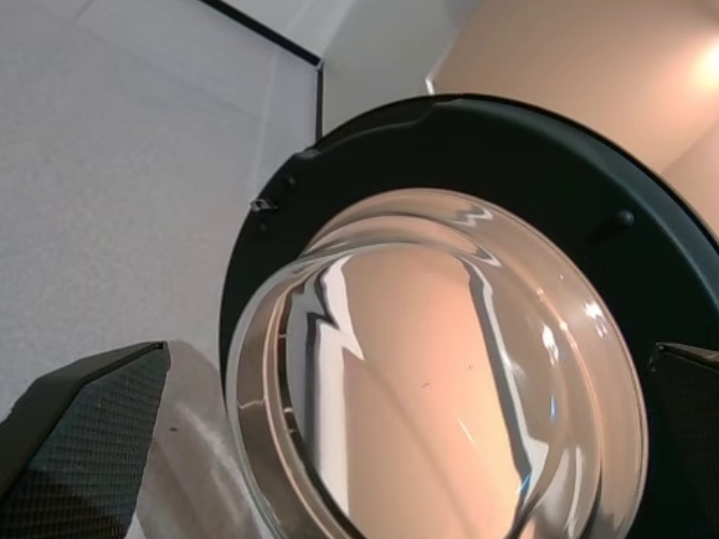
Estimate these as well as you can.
Find the distance between the spot at pixel 366,165 and the camera. I need it in centimetres. Number only.
Answer:
39.9
Any idea how far the spot at pixel 580,463 is from the spot at pixel 66,482, in centimetres? Number only.
Answer:
29.2
What's the distance to the spot at pixel 653,250 from the camera position, in centimetres? Number only.
Answer:
29.1
Say the depth of the spot at pixel 358,199. I need it in centimetres. Number only.
Answer:
40.5
